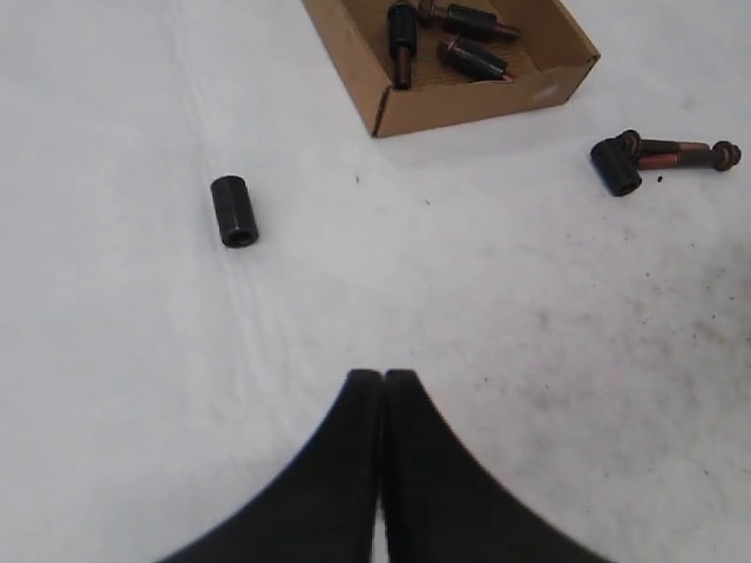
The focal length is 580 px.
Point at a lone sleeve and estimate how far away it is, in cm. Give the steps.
Location: (232, 210)
Endpoints: (227, 176), (242, 246)
Size in pixels = sqrt((242 - 227)**2 + (246 - 176)**2) = 72 px
Real size ~ 3.6 cm
Depth = focal length * real size / size in pixels = 580 * 3.6 / 72 = 29.0 cm
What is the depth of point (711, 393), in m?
0.303
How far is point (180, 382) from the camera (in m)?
0.249
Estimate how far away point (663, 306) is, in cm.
32.6
